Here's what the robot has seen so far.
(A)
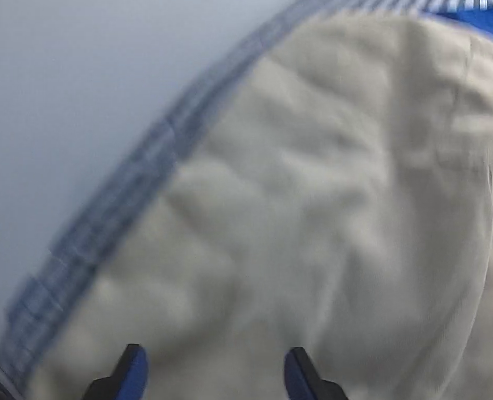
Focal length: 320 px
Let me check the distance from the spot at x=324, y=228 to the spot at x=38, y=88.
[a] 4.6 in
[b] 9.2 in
b
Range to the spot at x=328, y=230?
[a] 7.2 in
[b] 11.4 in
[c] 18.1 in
a
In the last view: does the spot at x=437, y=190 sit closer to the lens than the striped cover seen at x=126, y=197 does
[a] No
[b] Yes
b
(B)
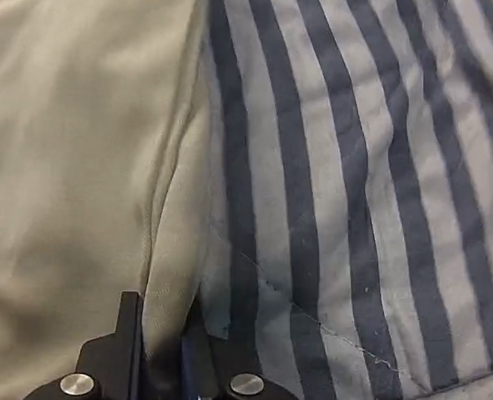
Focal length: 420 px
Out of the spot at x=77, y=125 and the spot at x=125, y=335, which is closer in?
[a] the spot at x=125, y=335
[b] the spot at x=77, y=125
a
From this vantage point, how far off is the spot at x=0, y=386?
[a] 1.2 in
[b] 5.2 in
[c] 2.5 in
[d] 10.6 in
b
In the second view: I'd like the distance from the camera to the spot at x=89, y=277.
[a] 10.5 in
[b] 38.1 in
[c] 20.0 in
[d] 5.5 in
d
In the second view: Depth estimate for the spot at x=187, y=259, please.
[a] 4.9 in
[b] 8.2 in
a
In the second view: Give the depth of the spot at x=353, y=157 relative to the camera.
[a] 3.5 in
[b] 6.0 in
b
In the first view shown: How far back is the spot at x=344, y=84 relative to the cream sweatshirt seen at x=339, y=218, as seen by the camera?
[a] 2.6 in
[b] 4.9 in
a
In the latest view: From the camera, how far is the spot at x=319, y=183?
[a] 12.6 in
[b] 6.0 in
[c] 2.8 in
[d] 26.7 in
b
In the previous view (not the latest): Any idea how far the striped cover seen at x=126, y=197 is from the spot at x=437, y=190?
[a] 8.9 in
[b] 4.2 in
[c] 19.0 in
a
